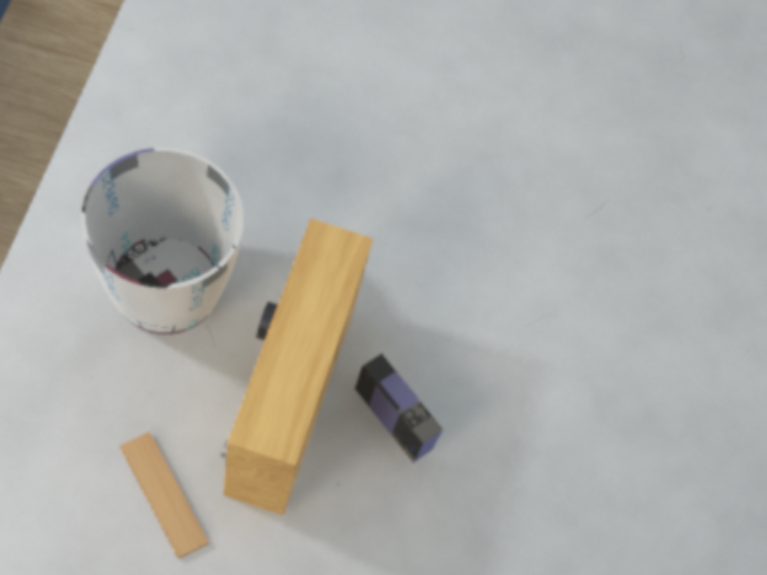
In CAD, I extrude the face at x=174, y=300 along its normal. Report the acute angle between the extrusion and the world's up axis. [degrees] 85
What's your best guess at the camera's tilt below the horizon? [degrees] 61
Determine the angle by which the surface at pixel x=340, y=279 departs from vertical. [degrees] 90
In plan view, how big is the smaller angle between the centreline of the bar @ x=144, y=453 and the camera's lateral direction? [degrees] 60
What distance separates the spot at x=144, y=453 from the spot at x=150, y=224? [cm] 14.0
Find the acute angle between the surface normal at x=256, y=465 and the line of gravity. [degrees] 90
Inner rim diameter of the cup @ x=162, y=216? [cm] 8.2
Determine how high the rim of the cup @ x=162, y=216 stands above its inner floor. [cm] 7.8
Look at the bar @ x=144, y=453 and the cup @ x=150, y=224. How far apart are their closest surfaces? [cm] 6.0
